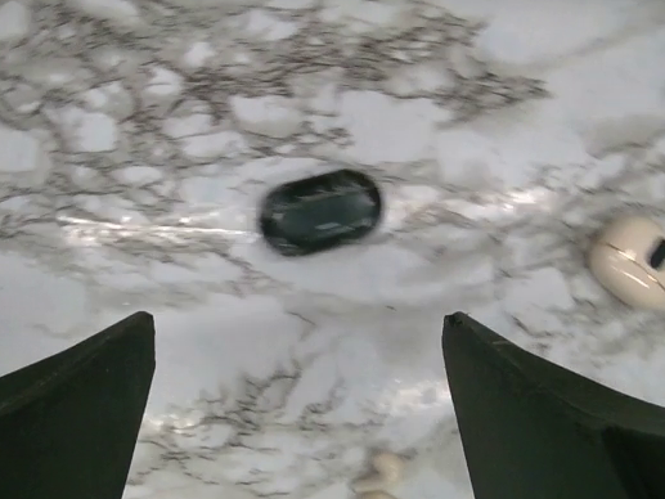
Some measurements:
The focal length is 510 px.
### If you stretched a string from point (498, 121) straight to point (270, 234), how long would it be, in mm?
The distance from point (498, 121) to point (270, 234) is 149 mm.

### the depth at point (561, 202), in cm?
In this image, the depth of point (561, 202) is roughly 30.0 cm.

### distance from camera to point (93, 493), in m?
The range from the camera to point (93, 493) is 0.105 m.

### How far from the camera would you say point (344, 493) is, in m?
The distance between the lens and point (344, 493) is 0.282 m.

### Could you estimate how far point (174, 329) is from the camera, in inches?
The range from the camera to point (174, 329) is 10.6 in.

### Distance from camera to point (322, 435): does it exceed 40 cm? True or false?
False

